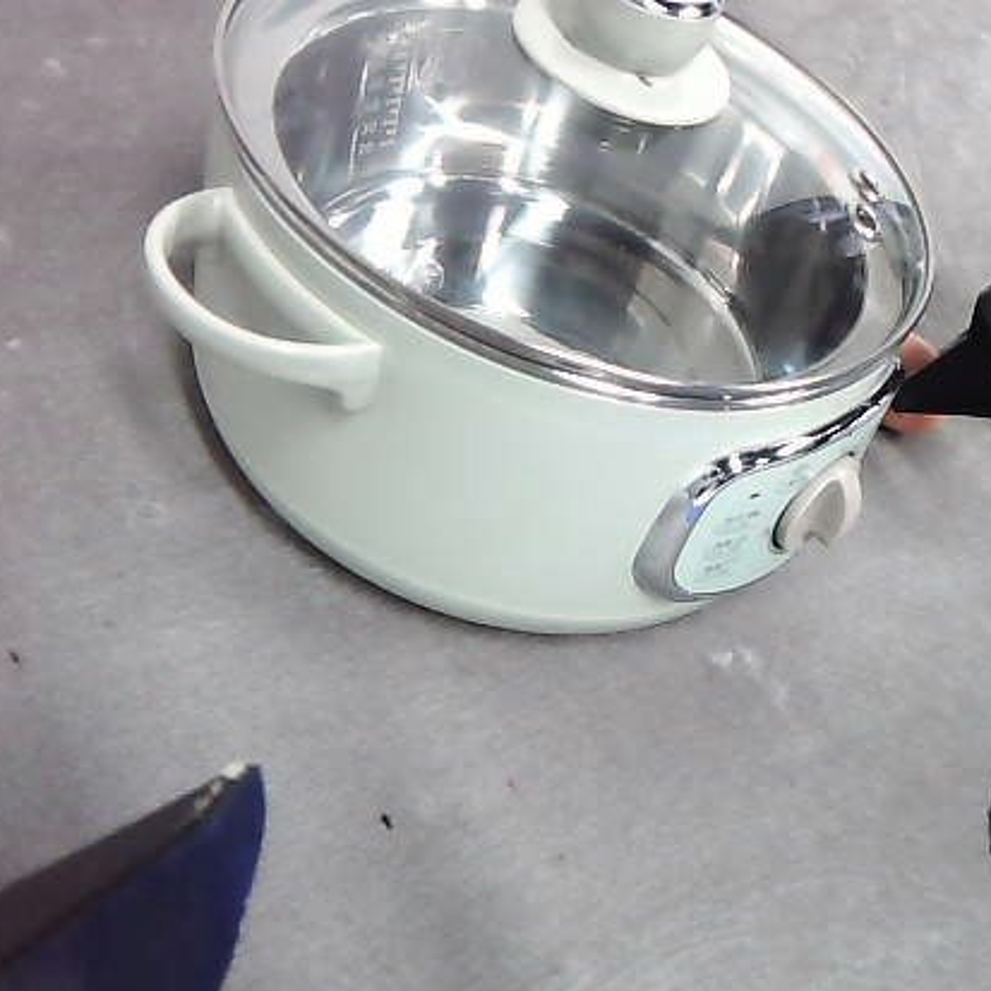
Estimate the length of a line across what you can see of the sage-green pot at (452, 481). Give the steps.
Physical size ~ 22.6 cm
Opposite edges: (169, 317), (922, 317)
Size in pixels = 922 - 169 = 753 px
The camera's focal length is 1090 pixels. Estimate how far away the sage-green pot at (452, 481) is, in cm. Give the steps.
Depth = focal length * physical size / size in pixels = 1090 * 22.6 / 753 = 32.7 cm
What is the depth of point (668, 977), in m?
0.34
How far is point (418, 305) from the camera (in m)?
0.28
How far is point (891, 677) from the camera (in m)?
0.44
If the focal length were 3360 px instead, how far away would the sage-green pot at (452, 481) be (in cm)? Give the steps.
Depth = focal length * physical size / size in pixels = 3360 * 22.6 / 753 = 100.8 cm
